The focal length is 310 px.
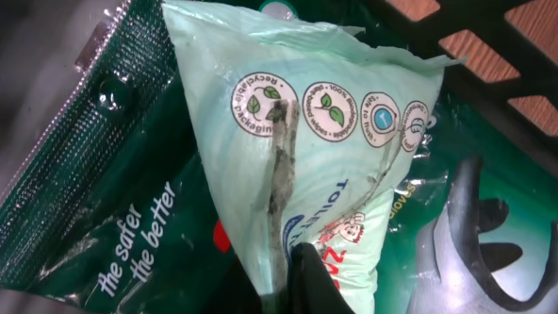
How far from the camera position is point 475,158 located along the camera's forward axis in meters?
0.12

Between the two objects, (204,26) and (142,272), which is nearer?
(204,26)

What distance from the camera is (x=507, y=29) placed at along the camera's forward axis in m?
0.09

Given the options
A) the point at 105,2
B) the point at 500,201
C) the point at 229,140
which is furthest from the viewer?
the point at 500,201

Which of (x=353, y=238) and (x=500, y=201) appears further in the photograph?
(x=500, y=201)

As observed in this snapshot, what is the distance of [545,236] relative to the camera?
131 mm

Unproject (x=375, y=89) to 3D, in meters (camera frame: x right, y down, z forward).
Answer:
(0.027, -0.019, 0.084)

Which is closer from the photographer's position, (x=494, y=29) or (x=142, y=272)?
(x=494, y=29)

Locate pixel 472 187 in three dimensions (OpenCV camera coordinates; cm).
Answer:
(7.8, 1.2, 12.2)

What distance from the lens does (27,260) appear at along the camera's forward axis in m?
0.10

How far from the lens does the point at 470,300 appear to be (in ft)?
0.43

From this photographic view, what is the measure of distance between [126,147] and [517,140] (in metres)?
0.15

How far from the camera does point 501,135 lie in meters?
0.12

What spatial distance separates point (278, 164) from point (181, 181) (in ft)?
0.17

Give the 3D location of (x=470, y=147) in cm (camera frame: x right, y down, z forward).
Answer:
(7.5, -0.4, 12.0)

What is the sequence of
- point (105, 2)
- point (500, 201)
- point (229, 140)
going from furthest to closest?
point (500, 201) > point (105, 2) > point (229, 140)

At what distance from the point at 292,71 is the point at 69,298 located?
0.357 feet

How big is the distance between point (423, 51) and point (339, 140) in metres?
0.06

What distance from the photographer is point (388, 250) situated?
0.12m

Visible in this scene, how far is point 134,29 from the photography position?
0.10 meters

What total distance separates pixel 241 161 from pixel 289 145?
1.2 cm

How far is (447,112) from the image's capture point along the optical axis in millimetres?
116
